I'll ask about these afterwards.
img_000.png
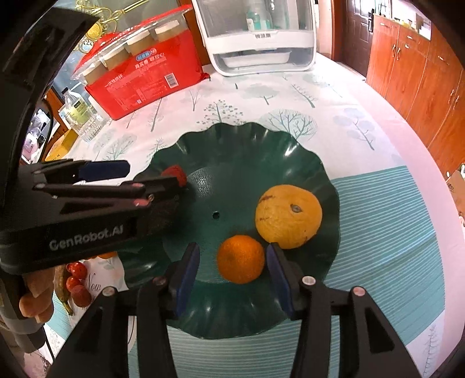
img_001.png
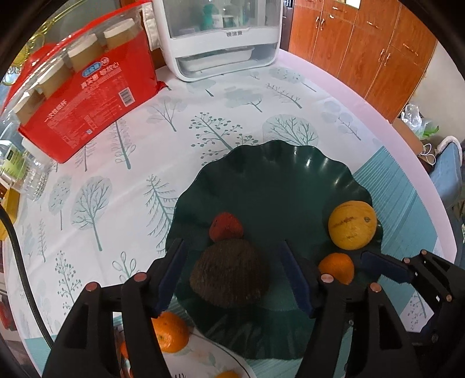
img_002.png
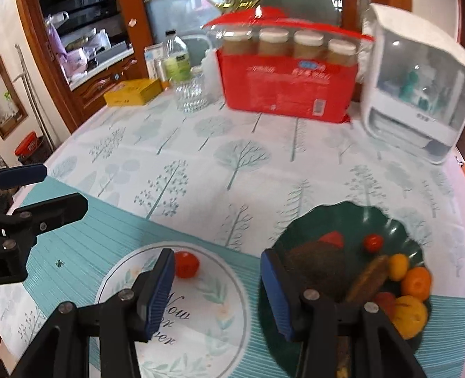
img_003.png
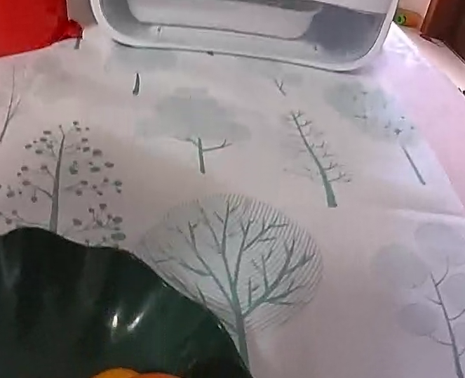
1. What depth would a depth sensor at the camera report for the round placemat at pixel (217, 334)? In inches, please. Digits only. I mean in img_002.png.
7.6
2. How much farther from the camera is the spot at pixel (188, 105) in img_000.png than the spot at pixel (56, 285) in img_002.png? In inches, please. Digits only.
3.8
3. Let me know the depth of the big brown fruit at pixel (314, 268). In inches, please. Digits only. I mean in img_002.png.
7.2
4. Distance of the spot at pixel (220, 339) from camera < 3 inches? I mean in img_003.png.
no
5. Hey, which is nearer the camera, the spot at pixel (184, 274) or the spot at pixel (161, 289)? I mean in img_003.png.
spot at pixel (161, 289)
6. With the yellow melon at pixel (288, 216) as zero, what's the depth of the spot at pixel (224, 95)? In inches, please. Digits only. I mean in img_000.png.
7.4
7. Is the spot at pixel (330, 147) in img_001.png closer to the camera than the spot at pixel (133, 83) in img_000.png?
yes
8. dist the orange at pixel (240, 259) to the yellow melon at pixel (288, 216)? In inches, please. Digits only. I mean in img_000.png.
1.8
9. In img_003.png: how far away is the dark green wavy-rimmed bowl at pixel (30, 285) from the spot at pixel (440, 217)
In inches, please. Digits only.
9.8
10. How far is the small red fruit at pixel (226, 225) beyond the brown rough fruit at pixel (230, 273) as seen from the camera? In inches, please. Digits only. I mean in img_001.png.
1.6
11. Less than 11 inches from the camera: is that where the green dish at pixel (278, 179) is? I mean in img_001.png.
yes
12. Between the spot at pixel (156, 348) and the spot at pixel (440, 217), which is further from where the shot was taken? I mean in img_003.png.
spot at pixel (440, 217)
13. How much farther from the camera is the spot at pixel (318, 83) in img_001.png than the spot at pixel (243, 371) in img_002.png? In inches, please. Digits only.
6.0
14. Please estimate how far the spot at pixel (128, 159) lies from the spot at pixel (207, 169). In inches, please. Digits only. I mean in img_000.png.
6.9
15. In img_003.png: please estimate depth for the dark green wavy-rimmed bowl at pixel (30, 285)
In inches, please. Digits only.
6.7
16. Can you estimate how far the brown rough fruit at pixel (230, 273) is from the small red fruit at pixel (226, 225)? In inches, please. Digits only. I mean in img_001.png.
1.9
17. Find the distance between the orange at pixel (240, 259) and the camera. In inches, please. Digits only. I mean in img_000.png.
5.0
